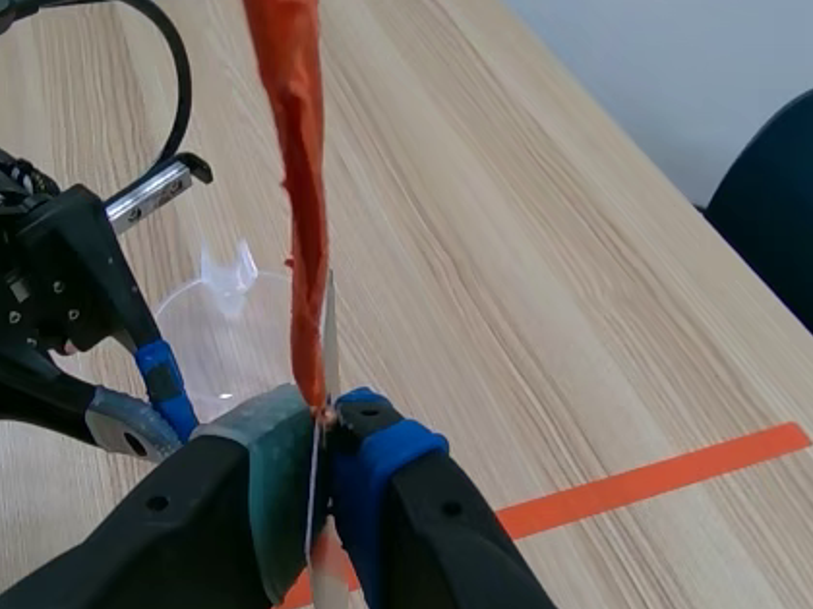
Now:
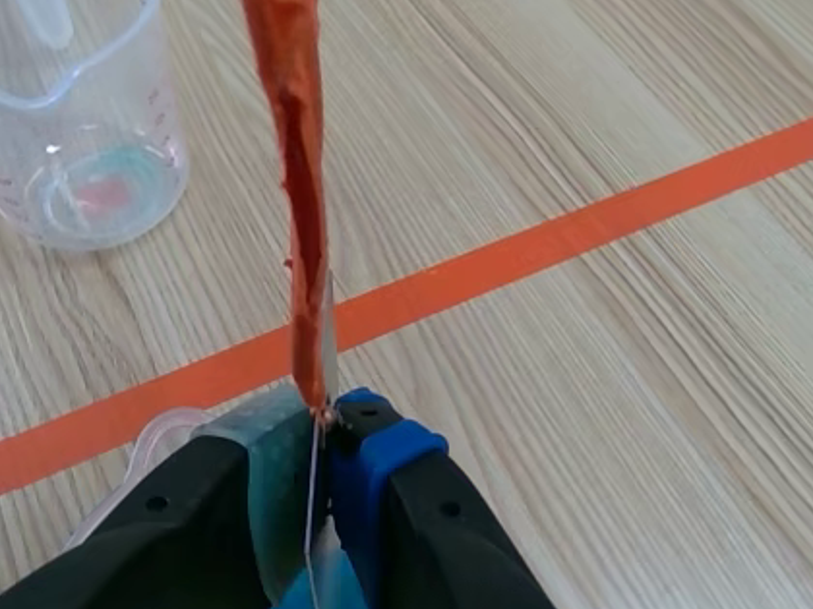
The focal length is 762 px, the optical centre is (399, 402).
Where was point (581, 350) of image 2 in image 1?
[573, 592]
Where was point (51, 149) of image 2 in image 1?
hidden
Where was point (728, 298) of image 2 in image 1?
[679, 565]
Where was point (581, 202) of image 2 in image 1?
[584, 479]
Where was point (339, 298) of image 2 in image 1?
hidden
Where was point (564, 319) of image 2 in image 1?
[563, 567]
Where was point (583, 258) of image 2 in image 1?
[581, 522]
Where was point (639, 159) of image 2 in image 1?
[628, 451]
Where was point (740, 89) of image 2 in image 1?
[704, 405]
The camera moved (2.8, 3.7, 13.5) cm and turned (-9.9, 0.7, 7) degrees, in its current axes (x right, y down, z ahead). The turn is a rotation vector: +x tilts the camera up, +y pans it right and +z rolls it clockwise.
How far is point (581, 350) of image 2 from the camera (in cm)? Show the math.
Same point in image 1: (573, 592)
Lens distortion: small
With the camera's turn undone = (573, 592) rotated by (9.9, -0.7, -7) degrees = (572, 435)
Disparity in y = 435 − 350 = 85 px
Pixels from centre = 435 − 402 = 33 px
Depth = (focal length × move down − pixels from centre × move ahead) / disparity = (762 × 3.7 − 33 × 13.5) / 85 = (2819.4 − 445.5) / 85 = 2373.9 / 85 = 27.9 cm
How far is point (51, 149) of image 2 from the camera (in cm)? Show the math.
Same point in image 1: hidden, so can't triangulate
Depth by eye ≈ 23.5 cm
